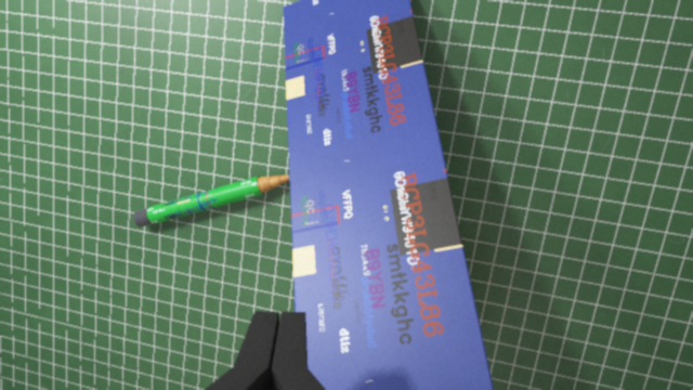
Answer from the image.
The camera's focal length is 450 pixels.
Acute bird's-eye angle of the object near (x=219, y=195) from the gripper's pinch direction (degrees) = 18
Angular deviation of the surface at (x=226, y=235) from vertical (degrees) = 90
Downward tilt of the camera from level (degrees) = 75
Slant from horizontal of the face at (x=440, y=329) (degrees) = 34
